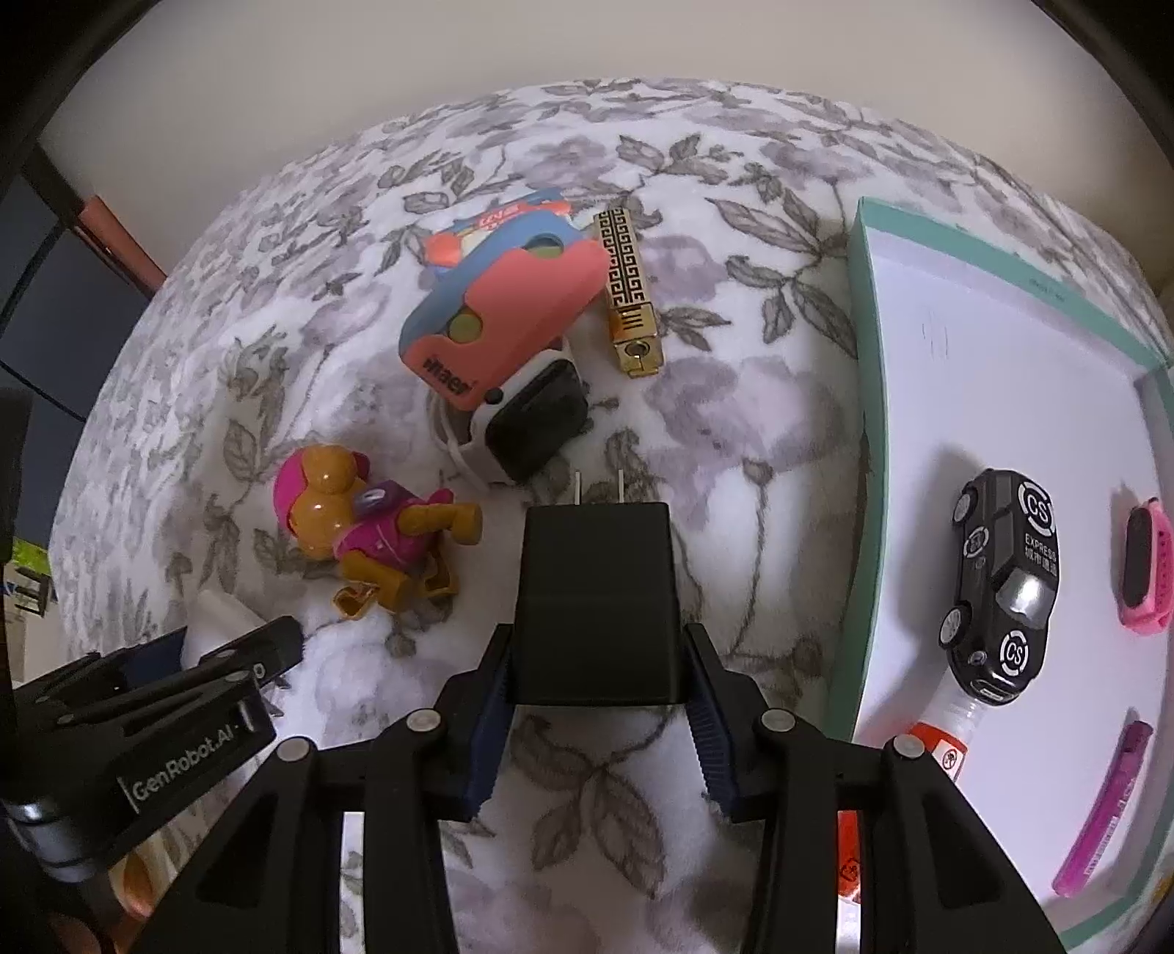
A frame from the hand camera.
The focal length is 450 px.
1. To narrow the gap between the black charger and the toy dog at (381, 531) by nudging only the toy dog, which side of the toy dog do you touch, right or left, in the camera's view?
1: left
2: right
1
2. From the camera's view, to catch the black charger before it topples sideways into the toy dog, put the support on its right or left side?
1: left
2: right
1
